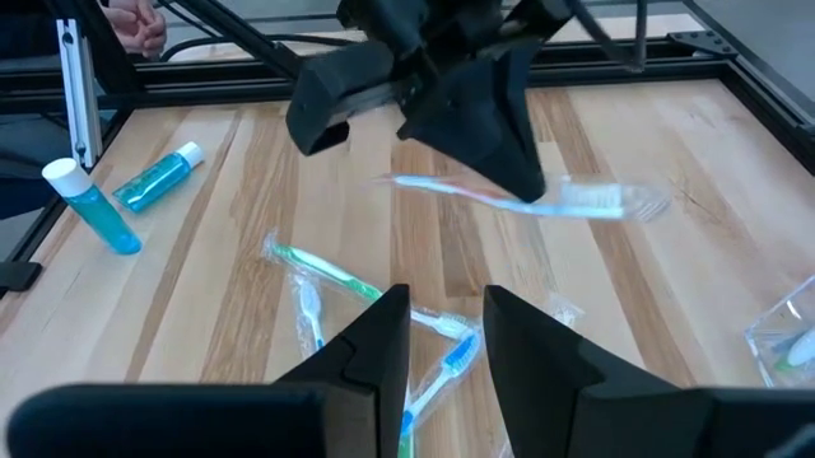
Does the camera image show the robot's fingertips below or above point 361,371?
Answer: Above.
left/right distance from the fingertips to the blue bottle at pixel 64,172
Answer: Left by 10.3 in.
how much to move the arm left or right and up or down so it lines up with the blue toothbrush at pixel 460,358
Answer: Right by 1.0 in, down by 5.1 in.
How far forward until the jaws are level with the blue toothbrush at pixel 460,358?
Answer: 5.6 in.
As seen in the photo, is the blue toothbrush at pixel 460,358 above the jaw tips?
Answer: No.
